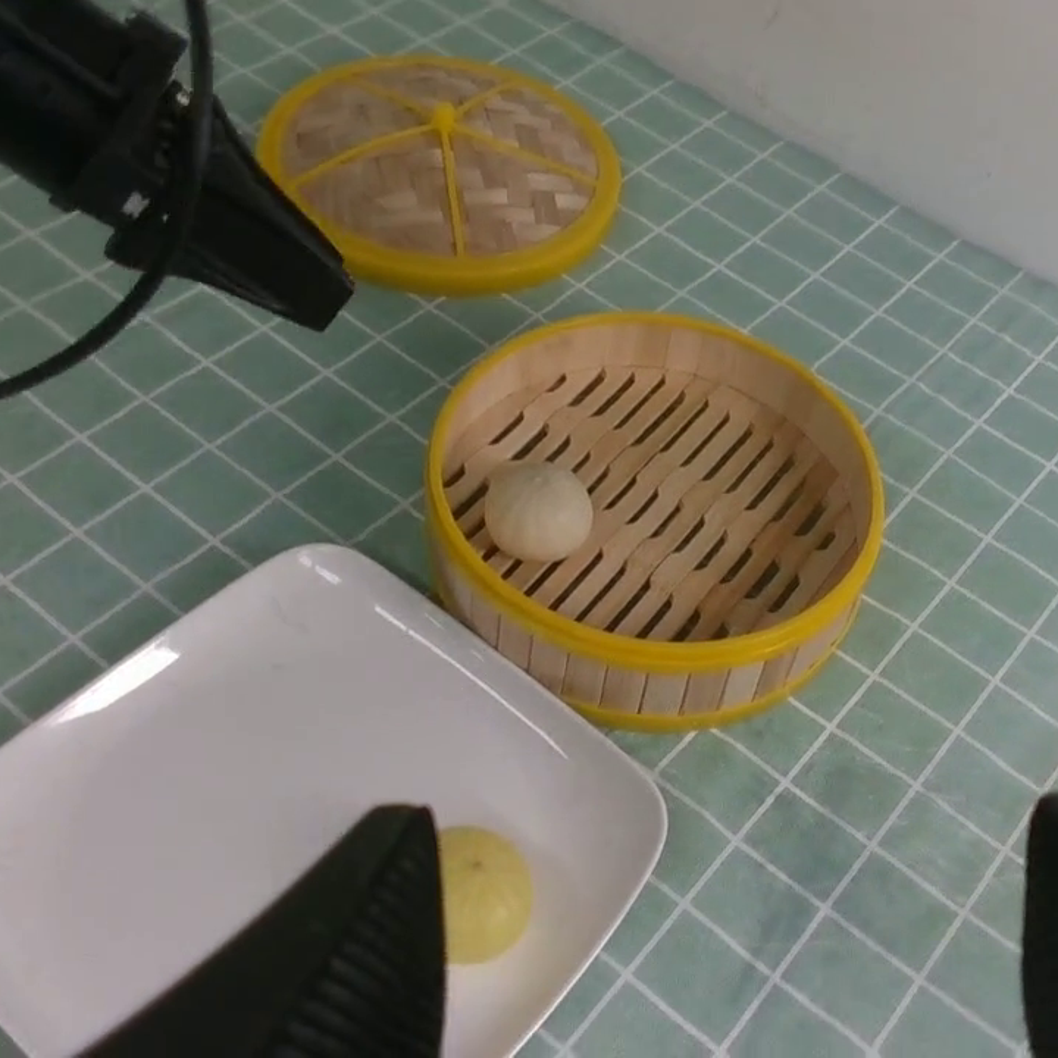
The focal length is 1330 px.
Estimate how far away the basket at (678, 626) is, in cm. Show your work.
Physical span ≈ 22.7 cm
Edge pixels: (465, 379), (838, 643)
Apparent span = √((838 − 465)² + (643 − 379)²) = 457 px
Distance = focal length × physical span / apparent span = 1330 × 22.7 / 457 = 66.1 cm
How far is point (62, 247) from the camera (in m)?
0.789
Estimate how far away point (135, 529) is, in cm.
66.6
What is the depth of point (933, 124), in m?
0.858
